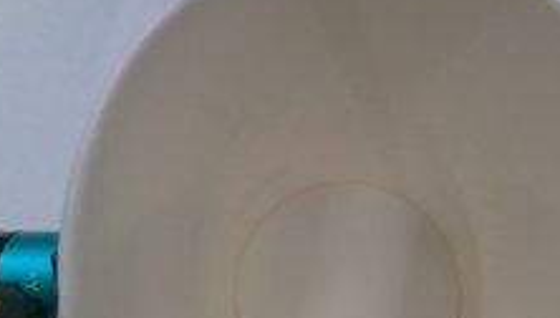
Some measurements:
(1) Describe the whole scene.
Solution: The view looks down into an empty, off-white round container, likely a cup, with a faint ring around its flat bottom. A pale, plain surface shows at the upper left, and a bit of a teal and black part pokes in at the lower left. The picture is rather blurry and dim.
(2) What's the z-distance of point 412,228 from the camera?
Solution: 11.7 centimeters.
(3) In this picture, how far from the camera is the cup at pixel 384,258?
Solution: 11.6 centimeters.
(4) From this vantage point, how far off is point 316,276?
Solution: 11.7 centimeters.
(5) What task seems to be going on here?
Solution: The camera seems to be held right over an open container, perhaps to pick it up or put something in it, but the exact task isn't clear.
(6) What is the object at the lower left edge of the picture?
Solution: It is a shiny teal part with some black on it, only partly in view, and it may be part of the gripper.
